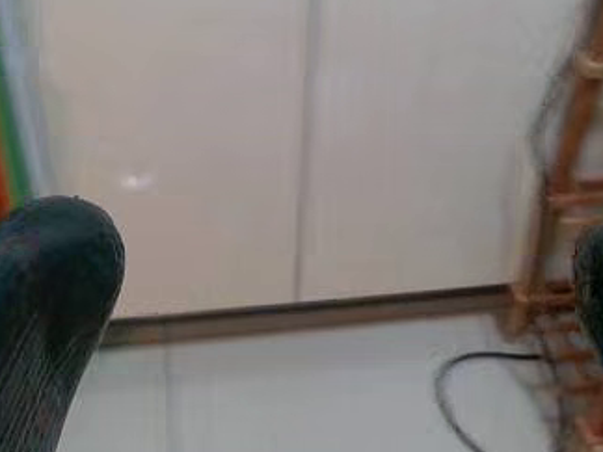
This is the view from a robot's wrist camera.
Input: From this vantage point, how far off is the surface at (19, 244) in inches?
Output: 3.1 inches
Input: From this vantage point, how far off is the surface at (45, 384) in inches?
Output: 3.2 inches
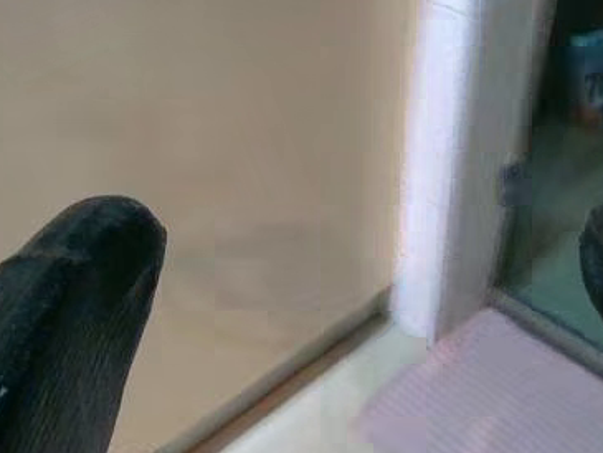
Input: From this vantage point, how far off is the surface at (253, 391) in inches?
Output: 41.1 inches
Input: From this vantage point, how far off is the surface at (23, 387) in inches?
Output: 2.6 inches
